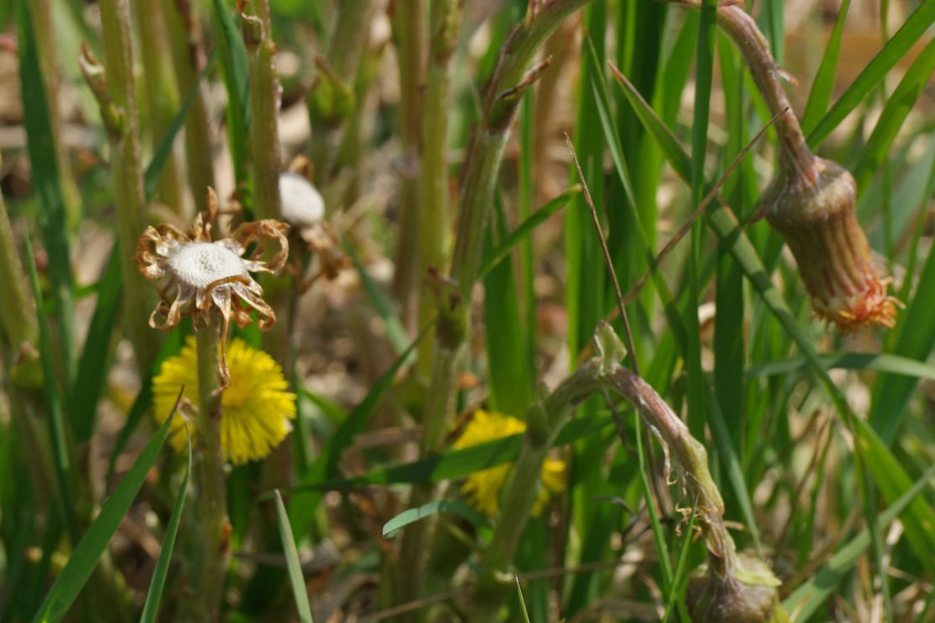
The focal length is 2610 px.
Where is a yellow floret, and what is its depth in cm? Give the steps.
Location: (239, 401)
Opposite edges: (154, 376), (291, 419)
Size in the image = √((291 - 154)² + (419 - 376)²) = 144 px
Real size ≈ 2.3 cm
Distance from the camera = focal length × real size / size in the image = 2610 × 2.3 / 144 = 41.7 cm
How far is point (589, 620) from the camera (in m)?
0.459
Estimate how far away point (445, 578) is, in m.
0.455
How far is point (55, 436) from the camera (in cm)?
43.7
